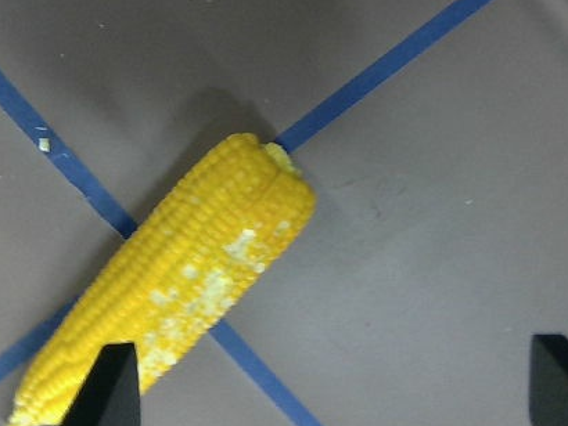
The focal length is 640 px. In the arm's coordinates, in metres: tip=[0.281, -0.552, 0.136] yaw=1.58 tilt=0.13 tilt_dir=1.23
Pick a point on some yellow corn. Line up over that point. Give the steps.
Yellow corn: pixel (234, 213)
Going straight down, the gripper lands at: (282, 229)
Offset right in the picture ~ -0.019 m
Offset up in the picture ~ 0.008 m
Picture right, in the arm's axes = (cos(yaw), sin(yaw)) = (cos(1.58), sin(1.58)) = (-0.009, 1.000)
Picture up, in the arm's axes = (-sin(yaw), cos(yaw)) = (-1.000, -0.009)
Move = offset right * picture right + offset up * picture up = -0.019 * (-0.009, 1.000) + 0.008 * (-1.000, -0.009) = (-0.008, -0.019) m
Target = tip + move = (0.281, -0.552) + (-0.008, -0.019) = (0.273, -0.571) m
Distance to move = sqrt((-0.008)**2 + (-0.019)**2) = 0.021 m
Already lined up (within 0.02 m)? 0.021 >= 0.02, so no
